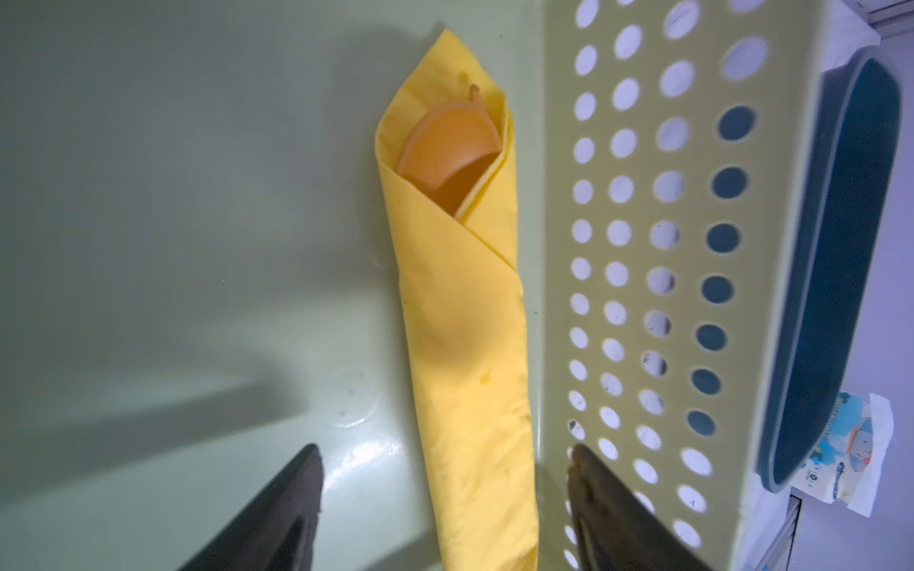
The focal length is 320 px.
[request] Say how the jaws should travel, in their own frame, to arrive at the napkin seen at [464, 321].
[A] 0.6 cm to the right, 3.0 cm down and 2.6 cm forward
[B] 0.6 cm to the right, 3.0 cm up and 2.6 cm forward
[reply] B
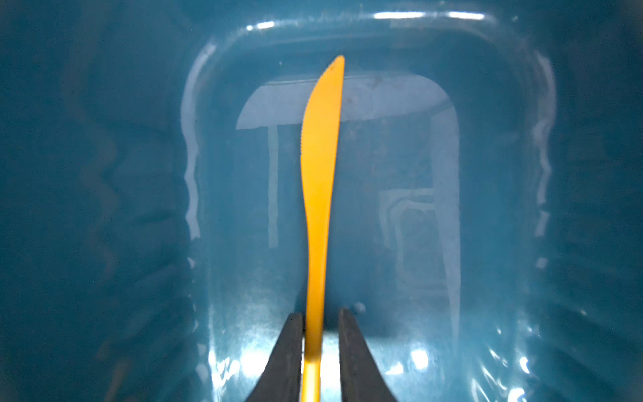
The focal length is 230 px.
[request] Say how the jaws should travel, in their own frame, to arrive at the orange knife seen at [318, 174].
[A] 0.2 cm to the right, 5.6 cm up and 1.6 cm forward
[B] 0.2 cm to the right, 5.6 cm down and 1.6 cm forward
[reply] A
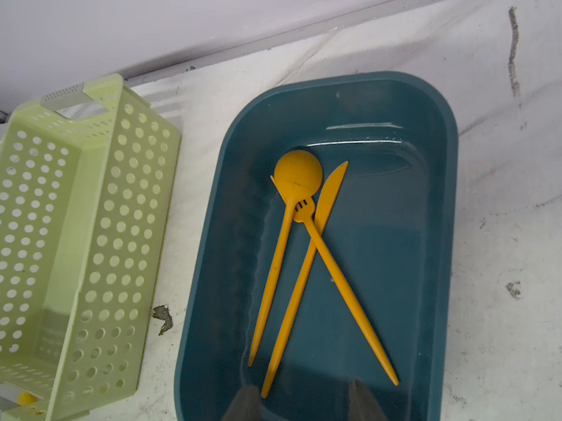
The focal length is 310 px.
[request] Say how the jaws should travel, in their own frame, to arrive at the spoon seen at [297, 174]. Give it in cm.
[reply] 0.2 cm to the right, 0.6 cm up and 18.5 cm forward
